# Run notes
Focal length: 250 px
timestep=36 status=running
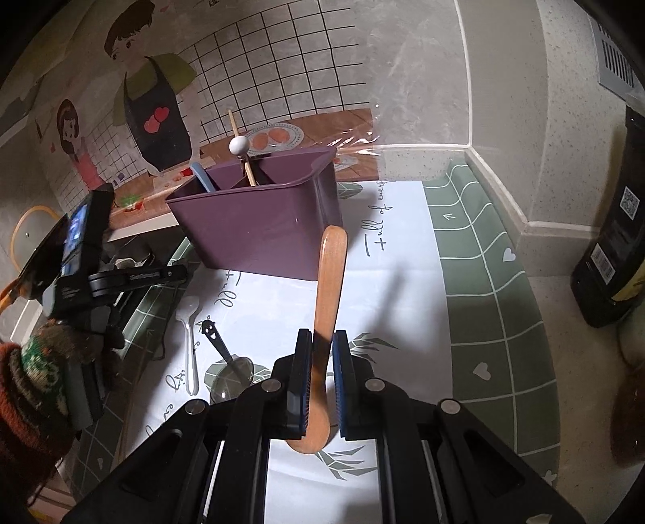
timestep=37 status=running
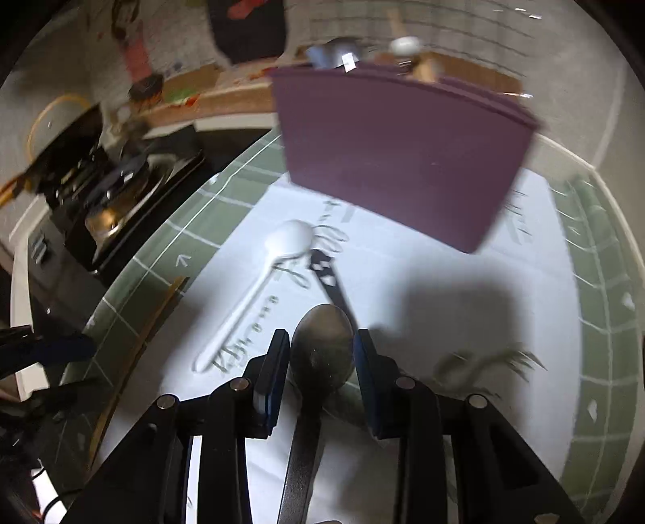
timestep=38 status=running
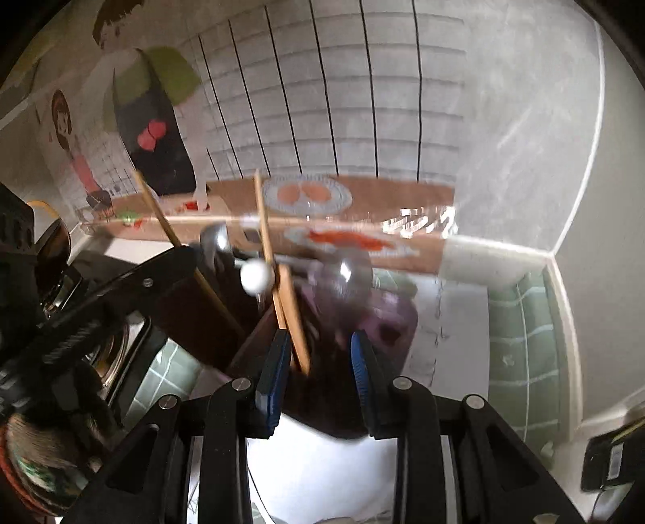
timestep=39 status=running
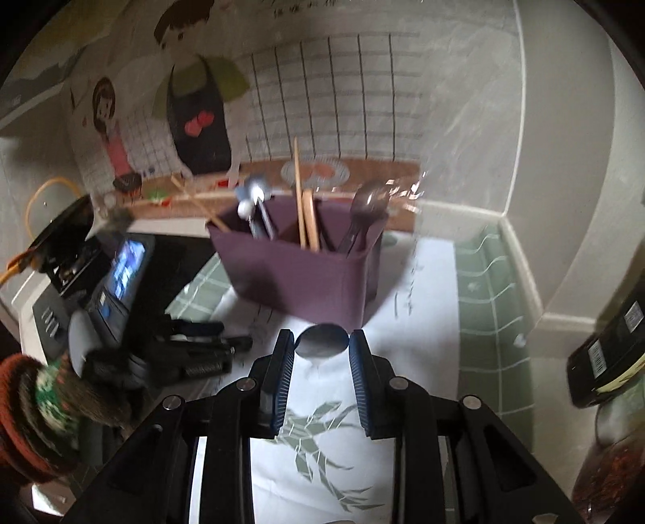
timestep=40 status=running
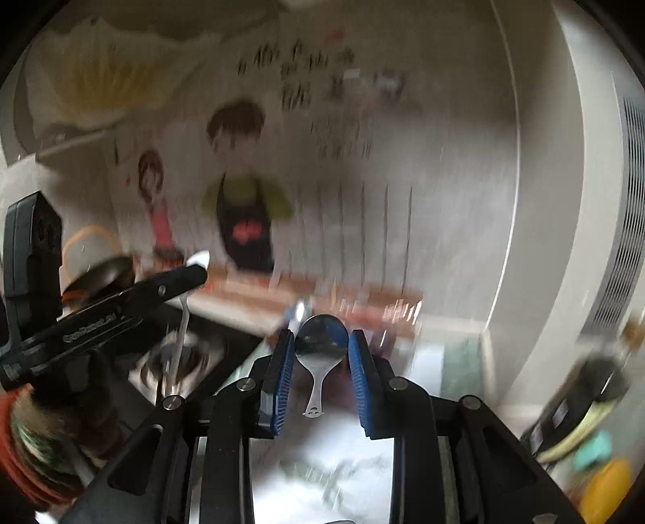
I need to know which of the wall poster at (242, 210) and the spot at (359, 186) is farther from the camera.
the wall poster at (242, 210)
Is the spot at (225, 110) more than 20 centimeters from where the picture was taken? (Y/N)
Y
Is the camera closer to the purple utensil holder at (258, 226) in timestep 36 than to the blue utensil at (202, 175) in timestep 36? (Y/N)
Y
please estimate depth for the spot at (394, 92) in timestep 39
approx. 25.4 centimeters
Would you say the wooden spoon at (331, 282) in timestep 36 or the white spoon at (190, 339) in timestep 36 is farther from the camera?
the white spoon
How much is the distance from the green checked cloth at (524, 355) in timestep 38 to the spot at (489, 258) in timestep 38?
approx. 11.7 centimeters
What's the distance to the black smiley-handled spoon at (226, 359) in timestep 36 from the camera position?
approx. 20.7 centimeters
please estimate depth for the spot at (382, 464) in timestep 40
approx. 27.1 centimeters
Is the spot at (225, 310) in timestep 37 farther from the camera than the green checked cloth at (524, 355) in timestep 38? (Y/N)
N
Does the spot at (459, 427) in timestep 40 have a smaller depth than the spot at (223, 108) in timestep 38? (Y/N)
Y
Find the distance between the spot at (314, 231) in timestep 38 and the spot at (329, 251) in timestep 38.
approx. 3.2 centimeters
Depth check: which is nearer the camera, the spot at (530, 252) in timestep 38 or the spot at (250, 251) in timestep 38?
the spot at (530, 252) in timestep 38
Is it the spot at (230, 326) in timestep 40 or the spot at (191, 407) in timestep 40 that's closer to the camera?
the spot at (191, 407) in timestep 40
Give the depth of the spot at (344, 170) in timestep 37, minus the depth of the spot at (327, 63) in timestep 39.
-7.7 centimeters
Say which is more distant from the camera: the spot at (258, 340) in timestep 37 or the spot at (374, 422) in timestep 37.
the spot at (258, 340) in timestep 37
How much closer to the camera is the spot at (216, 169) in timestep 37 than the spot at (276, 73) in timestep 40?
9.9 centimeters
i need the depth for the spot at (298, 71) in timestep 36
approx. 26.5 centimeters
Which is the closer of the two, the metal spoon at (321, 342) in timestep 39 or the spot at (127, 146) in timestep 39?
the metal spoon at (321, 342) in timestep 39
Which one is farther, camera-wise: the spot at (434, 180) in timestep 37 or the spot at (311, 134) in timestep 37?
the spot at (311, 134) in timestep 37
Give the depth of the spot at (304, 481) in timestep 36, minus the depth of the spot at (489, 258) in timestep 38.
-11.1 centimeters
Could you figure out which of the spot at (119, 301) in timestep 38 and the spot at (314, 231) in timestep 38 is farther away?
the spot at (314, 231) in timestep 38
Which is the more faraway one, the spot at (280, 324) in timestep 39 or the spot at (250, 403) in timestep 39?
the spot at (280, 324) in timestep 39
